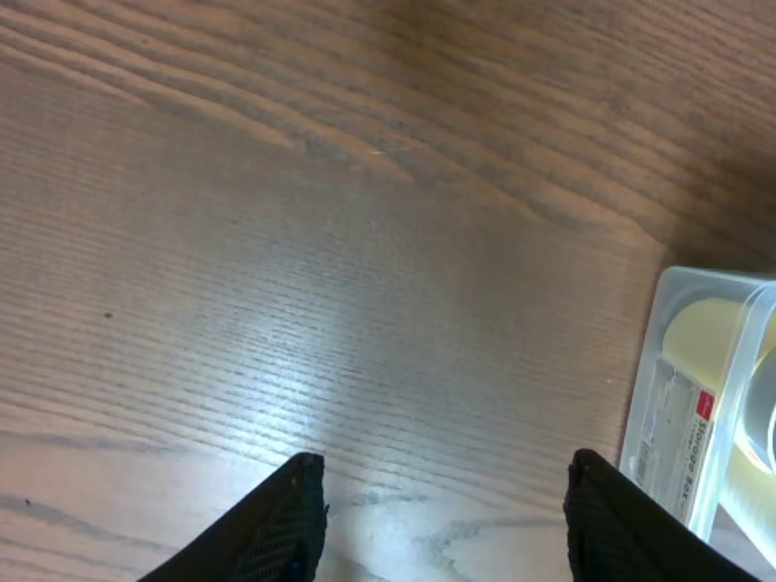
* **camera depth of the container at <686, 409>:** 10.1 in.
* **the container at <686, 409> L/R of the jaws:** Right.
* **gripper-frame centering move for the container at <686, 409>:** 4.9 in right, 3.6 in down.
